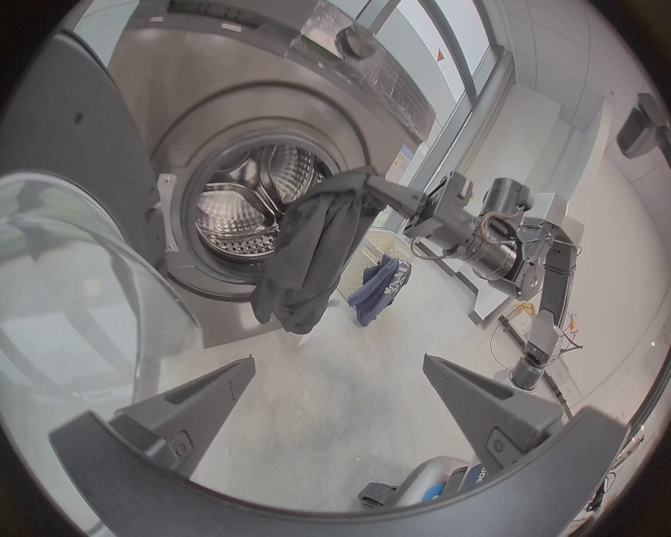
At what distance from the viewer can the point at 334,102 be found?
0.711 feet

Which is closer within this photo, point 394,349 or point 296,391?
point 296,391

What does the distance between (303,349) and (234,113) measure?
0.695 m

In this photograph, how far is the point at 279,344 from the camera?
61.7 centimetres

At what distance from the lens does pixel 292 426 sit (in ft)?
1.385

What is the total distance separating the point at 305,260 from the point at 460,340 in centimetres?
148.0

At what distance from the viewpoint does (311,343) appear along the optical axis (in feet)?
2.232

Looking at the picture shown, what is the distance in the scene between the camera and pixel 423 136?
1.124ft

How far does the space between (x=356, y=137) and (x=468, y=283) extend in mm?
2746

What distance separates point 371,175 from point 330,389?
65.5 centimetres

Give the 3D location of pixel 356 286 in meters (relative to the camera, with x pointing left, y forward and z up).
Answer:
(-0.101, 0.889, -0.092)

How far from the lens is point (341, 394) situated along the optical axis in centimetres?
56.4

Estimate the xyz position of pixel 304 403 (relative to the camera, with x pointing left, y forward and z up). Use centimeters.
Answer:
(9.9, 49.2, -43.5)

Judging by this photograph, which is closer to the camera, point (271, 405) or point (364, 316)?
point (271, 405)

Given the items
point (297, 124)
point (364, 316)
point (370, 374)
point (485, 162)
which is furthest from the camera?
point (485, 162)

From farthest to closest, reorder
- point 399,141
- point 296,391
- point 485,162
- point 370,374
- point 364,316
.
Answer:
point 485,162 > point 364,316 > point 370,374 > point 296,391 > point 399,141

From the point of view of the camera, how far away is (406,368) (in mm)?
772

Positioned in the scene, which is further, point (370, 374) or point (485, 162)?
point (485, 162)

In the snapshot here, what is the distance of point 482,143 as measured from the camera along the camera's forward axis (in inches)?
59.64

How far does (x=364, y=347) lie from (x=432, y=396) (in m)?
0.429

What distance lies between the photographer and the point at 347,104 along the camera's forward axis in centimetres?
22.6

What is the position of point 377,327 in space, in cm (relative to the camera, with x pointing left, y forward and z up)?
(-22.2, 91.5, -31.5)

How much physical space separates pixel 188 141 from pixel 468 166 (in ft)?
8.471
